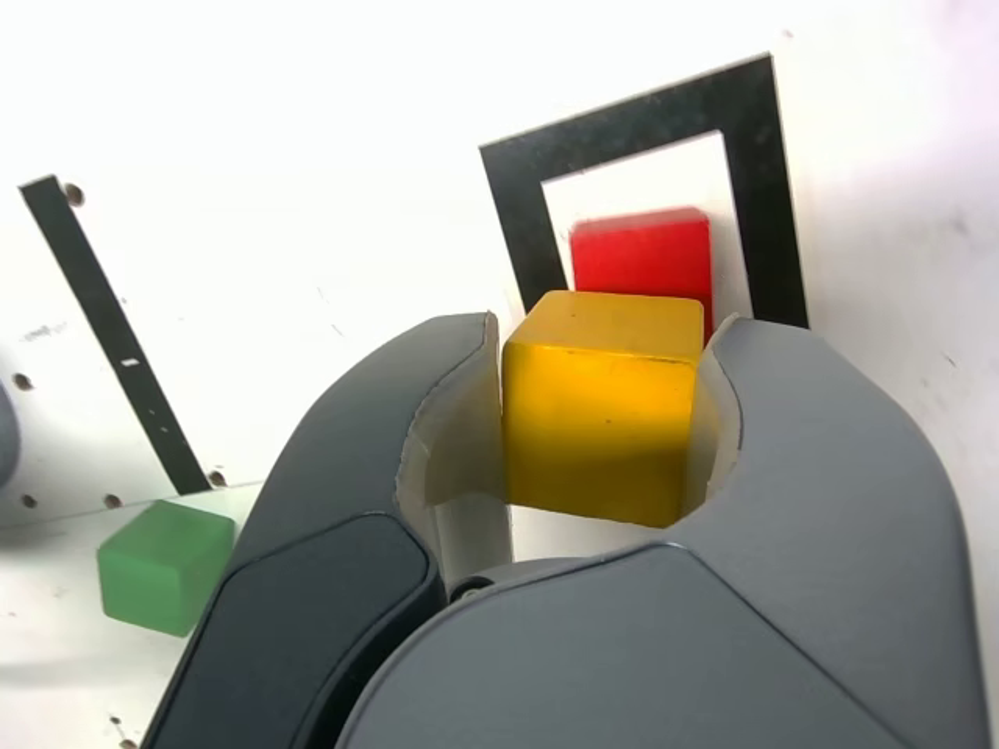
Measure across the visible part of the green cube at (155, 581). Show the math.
Actual span ~ 5.4 cm
Edges: (143, 626), (177, 506)
Span in pixels = sqrt((177 - 143)**2 + (626 - 506)**2) = 125 px
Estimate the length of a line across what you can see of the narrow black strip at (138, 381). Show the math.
Actual span ~ 15.0 cm
Edges: (36, 181), (195, 492)
Span in pixels = sqrt((195 - 36)**2 + (492 - 181)**2) = 349 px
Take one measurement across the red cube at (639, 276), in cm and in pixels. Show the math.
Actual span ~ 3.9 cm
Edges: (575, 279), (710, 273)
Span in pixels = sqrt((710 - 575)**2 + (279 - 273)**2) = 135 px
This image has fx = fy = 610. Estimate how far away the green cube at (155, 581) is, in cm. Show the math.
Depth = focal length * actual span / span in pixels = 610 * 5.4 / 125 = 26.4 cm
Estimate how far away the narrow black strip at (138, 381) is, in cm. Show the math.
Depth = focal length * actual span / span in pixels = 610 * 15.0 / 349 = 26.2 cm
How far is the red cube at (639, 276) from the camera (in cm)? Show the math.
Depth = focal length * actual span / span in pixels = 610 * 3.9 / 135 = 17.6 cm
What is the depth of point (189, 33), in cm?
21.8
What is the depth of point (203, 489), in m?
0.291
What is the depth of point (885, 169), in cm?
19.5
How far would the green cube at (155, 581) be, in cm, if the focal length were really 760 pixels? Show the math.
Depth = focal length * actual span / span in pixels = 760 * 5.4 / 125 = 32.8 cm
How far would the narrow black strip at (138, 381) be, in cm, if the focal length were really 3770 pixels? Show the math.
Depth = focal length * actual span / span in pixels = 3770 * 15.0 / 349 = 162.0 cm
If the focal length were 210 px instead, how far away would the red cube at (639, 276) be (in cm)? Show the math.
Depth = focal length * actual span / span in pixels = 210 * 3.9 / 135 = 6.1 cm
